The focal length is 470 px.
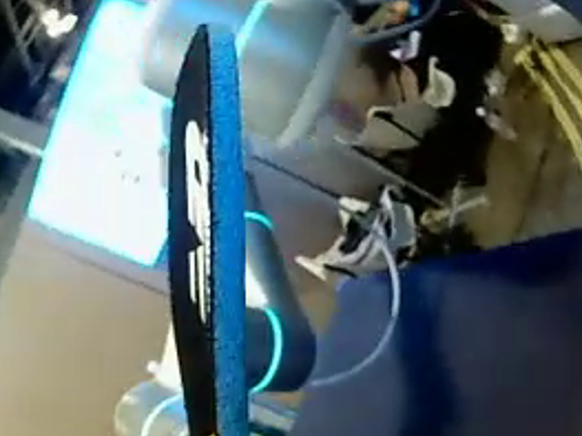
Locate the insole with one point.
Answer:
(211,224)

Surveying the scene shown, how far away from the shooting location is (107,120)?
1767mm

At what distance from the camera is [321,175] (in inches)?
89.73

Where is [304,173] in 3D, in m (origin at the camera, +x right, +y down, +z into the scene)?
(0.066, -0.215, 2.275)

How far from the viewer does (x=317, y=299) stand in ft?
7.78

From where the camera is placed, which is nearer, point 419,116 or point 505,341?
point 505,341

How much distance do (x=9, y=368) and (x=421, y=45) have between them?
2614mm

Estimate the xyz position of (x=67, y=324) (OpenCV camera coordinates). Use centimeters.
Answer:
(-112.6, 52.9, 213.3)

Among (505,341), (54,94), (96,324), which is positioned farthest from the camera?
(54,94)

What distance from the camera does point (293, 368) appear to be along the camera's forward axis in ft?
1.67

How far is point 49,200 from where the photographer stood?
73.12 inches

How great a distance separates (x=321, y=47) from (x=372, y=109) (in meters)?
1.62

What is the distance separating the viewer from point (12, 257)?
206.6 centimetres

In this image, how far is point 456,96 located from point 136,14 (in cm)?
146.2

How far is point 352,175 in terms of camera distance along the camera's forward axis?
7.452 feet

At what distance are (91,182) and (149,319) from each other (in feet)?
2.56

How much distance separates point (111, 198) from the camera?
1.91m

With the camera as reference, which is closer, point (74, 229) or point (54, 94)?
point (74, 229)
